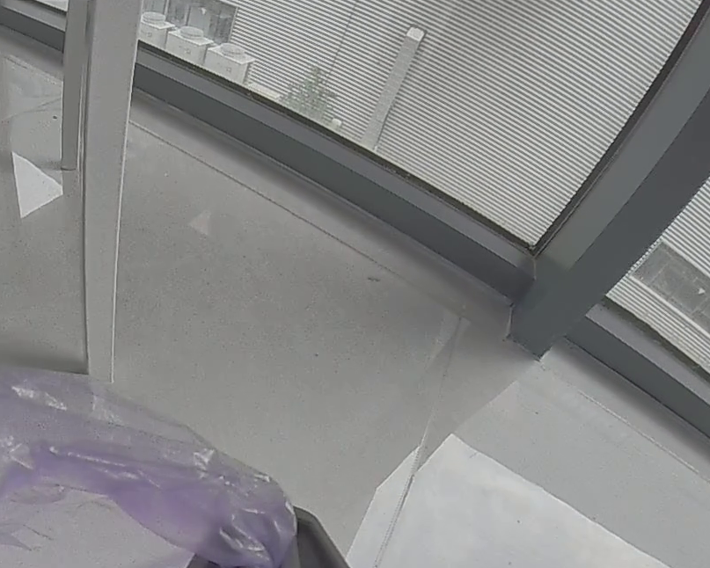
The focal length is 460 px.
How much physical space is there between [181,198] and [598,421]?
699 mm

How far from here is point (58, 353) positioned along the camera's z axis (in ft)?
1.290

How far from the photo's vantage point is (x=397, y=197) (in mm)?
746

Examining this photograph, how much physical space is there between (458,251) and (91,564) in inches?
25.80

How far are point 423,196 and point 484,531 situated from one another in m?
0.509

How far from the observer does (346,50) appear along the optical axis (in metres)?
0.713

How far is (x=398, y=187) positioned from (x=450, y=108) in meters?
0.152

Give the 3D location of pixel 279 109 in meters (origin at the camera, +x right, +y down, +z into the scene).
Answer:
(-0.131, -0.321, 0.801)

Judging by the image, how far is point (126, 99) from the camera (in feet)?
0.709

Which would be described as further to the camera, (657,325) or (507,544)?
(657,325)

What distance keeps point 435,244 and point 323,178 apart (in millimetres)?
218

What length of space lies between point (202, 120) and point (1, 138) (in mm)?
357

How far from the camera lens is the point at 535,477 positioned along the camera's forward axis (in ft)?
1.749

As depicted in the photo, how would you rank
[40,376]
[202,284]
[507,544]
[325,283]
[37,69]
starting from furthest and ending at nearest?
[37,69], [325,283], [202,284], [507,544], [40,376]

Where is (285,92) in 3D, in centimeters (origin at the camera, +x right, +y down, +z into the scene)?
(-11.8, -34.8, 78.8)

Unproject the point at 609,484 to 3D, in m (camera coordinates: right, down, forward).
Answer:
(0.355, 0.267, 0.573)

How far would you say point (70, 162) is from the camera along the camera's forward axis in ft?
1.863

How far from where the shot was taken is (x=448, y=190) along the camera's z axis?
30.95 inches

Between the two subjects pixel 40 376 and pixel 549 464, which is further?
pixel 549 464

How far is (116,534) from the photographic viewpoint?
0.301 metres

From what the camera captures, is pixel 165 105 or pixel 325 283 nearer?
pixel 325 283

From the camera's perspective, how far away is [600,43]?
58.3 centimetres

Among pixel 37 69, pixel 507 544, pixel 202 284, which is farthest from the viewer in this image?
pixel 37 69
